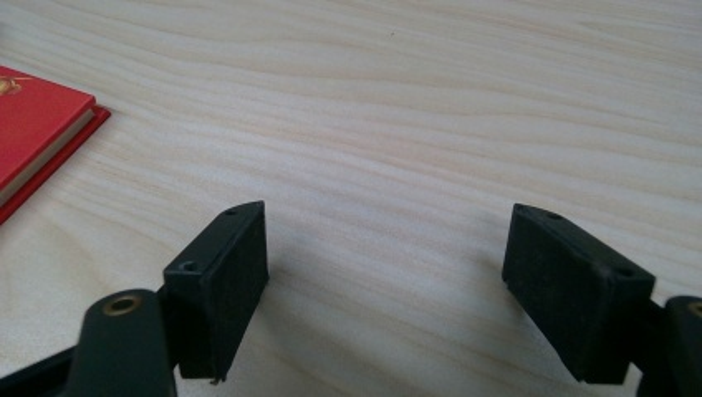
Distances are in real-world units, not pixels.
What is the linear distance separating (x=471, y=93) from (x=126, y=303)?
0.132 meters

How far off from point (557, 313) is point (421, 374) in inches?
1.48

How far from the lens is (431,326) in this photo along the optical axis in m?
0.097

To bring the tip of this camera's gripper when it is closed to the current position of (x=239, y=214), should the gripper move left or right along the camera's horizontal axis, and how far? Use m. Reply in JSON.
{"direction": "left", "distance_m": 0.034}

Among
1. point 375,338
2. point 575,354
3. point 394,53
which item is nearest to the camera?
point 575,354

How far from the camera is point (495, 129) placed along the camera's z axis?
13.2 centimetres

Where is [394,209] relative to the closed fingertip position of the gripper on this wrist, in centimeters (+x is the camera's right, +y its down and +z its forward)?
(0.5, -0.3, 0.3)

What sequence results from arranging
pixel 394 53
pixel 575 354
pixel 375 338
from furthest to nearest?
1. pixel 394 53
2. pixel 375 338
3. pixel 575 354

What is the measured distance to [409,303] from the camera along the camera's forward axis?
0.100 meters

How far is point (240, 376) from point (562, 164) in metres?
0.121

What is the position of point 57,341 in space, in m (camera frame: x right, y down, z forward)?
(-0.078, 0.038, 0.095)

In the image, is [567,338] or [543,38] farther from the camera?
[543,38]

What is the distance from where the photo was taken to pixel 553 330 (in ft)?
0.238

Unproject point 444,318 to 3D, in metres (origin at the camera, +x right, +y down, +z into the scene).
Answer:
(0.026, 0.033, 0.098)

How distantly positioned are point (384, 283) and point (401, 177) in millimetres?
37

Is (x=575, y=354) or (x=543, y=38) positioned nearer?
(x=575, y=354)

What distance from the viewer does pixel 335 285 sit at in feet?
0.338

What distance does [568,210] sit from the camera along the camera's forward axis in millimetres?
115

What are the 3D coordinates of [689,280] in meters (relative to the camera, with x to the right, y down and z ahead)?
(0.098, 0.024, 0.103)

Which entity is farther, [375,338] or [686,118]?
[686,118]

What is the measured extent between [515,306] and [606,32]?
141mm

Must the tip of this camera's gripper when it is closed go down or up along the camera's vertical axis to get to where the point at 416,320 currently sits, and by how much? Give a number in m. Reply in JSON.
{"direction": "down", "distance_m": 0.027}

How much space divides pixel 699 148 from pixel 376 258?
0.408ft

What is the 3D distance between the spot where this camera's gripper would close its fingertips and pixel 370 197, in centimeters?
0.9

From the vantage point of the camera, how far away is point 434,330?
0.097 metres

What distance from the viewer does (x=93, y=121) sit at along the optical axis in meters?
0.132

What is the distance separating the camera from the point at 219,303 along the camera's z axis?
0.064m
